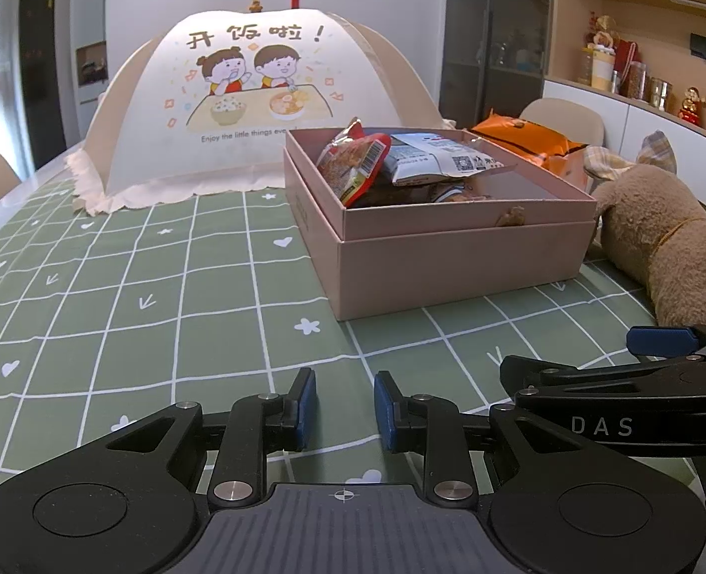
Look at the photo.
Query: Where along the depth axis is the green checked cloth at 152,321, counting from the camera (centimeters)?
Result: 20.3
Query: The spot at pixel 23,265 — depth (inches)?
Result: 9.8
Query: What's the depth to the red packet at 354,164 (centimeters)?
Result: 26.2
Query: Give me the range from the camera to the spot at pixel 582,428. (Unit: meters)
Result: 0.091
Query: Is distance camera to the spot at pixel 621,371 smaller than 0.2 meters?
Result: yes
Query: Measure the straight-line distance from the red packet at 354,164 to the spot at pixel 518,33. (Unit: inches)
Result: 65.2
